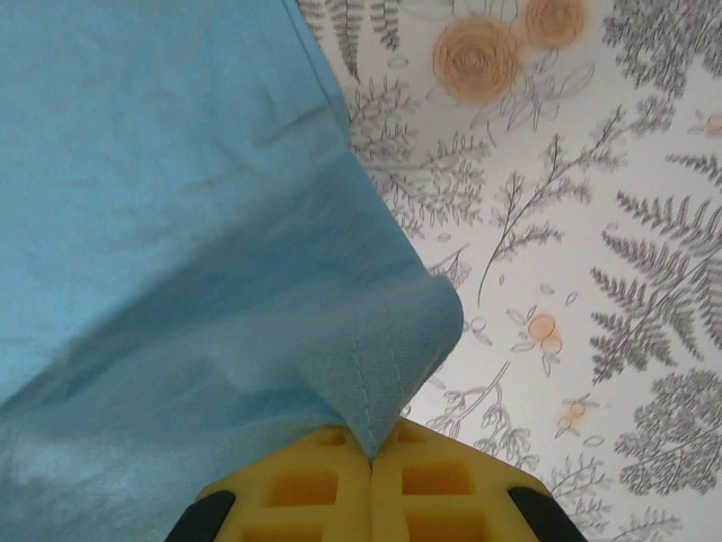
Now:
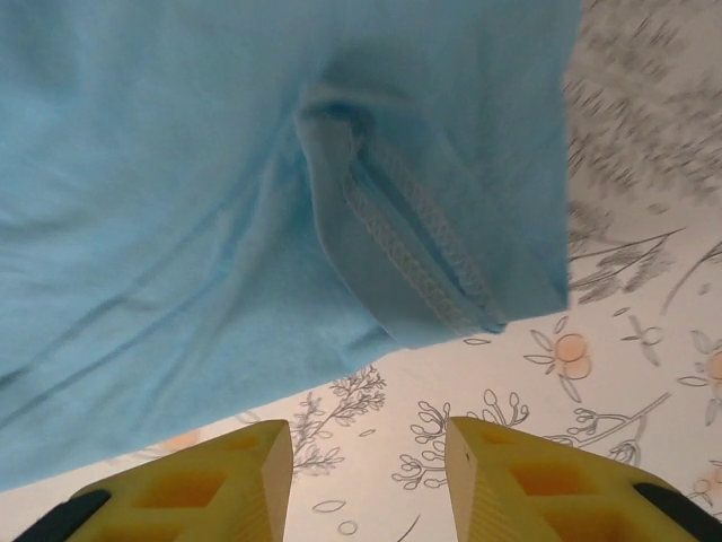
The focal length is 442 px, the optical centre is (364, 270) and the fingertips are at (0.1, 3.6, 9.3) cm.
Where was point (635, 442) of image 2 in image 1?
[499, 404]
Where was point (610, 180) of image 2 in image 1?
[403, 229]
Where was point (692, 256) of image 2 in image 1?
[482, 261]
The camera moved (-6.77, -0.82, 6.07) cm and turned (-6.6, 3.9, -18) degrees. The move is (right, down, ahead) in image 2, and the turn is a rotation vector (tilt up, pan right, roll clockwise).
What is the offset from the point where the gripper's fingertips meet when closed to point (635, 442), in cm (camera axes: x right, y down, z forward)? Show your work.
Same point in image 1: (499, 404)
Lens distortion: small
Without the rotation = (499, 404) rotated by (6.6, -3.9, 18) degrees = (426, 378)
Shift in x = 426 - 635 = -209 px
Pixels from centre = 426 - 364 = 62 px
Depth = (focal length · move right - pixels from centre · move ahead) / shift = (442 · (-6.77) - 62 · 6.07) / (-209) = (-2992.34 - 376.34) / (-209) = -3368.68 / (-209) = 16.1 cm
Right of the camera = (x - centre x) · depth / focal length = (635 - 364) · 16.1 / 442 = 9.9 cm
Down from the camera = (y - centre y) · depth / focal length = (442 - 270) · 16.1 / 442 = 6.3 cm
Offset = (right, down, depth) - fingertips = (9.9, 6.3, 16.1) - (0.1, 3.6, 9.3) = (9.8, 2.7, 6.8) cm
If I closed now, would that point be between the fingertips? no
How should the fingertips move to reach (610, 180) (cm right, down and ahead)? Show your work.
Same point in image 1: (403, 229)
Lens distortion: small
Without the rotation = (403, 229) rotated by (6.6, -3.9, 18) degrees = (393, 188)
Shift in x = 393 - 610 = -217 px
Pixels from centre = 393 - 364 = 29 px
Depth = (focal length · move right - pixels from centre · move ahead) / shift = (442 · (-6.77) - 29 · 6.07) / (-217) = (-2992.34 - 176.03) / (-217) = -3168.37 / (-217) = 14.6 cm
Right of the camera = (x - centre x) · depth / focal length = (610 - 364) · 14.6 / 442 = 8.1 cm
Down from the camera = (y - centre y) · depth / focal length = (180 - 270) · 14.6 / 442 = -3.0 cm
Offset = (right, down, depth) - fingertips = (8.1, -3.0, 14.6) - (0.1, 3.6, 9.3) = (8.0, -6.6, 5.3) cm
If I closed now, would that point be between the fingertips? no
